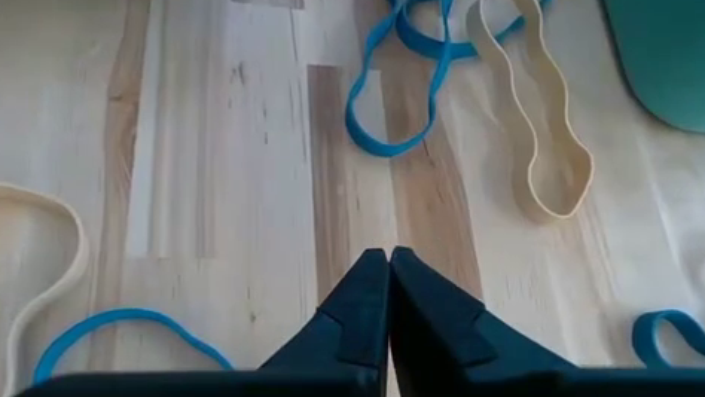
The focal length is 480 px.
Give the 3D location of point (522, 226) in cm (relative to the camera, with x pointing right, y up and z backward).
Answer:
(9.6, -1.6, -27.5)

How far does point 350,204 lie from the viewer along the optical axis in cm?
25.2

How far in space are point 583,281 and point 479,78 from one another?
137mm

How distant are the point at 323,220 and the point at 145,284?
8.8 centimetres

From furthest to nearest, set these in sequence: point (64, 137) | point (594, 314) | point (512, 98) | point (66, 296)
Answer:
1. point (512, 98)
2. point (594, 314)
3. point (64, 137)
4. point (66, 296)

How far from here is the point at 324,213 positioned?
24.7 cm

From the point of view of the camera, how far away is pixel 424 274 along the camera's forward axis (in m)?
0.089

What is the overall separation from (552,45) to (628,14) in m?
0.056

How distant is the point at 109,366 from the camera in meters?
0.198

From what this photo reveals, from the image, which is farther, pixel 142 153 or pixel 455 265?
pixel 455 265

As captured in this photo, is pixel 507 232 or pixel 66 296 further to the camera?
pixel 507 232

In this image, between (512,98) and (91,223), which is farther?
(512,98)

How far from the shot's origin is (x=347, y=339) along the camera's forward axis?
65 mm

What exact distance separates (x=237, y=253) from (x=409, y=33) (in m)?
0.167

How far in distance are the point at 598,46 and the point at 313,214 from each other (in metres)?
0.251

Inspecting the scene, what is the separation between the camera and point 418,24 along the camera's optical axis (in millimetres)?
305

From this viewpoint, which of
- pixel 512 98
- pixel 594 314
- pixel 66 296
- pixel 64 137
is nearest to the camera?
pixel 66 296

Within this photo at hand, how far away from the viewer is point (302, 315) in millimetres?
226

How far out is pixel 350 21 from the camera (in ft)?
0.967

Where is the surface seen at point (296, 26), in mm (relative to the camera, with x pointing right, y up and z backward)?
(-33, 102, -283)

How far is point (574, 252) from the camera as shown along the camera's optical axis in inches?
10.94

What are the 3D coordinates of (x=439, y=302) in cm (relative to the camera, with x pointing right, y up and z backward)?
(1.4, -1.6, -7.7)

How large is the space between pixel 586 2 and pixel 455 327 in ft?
1.221
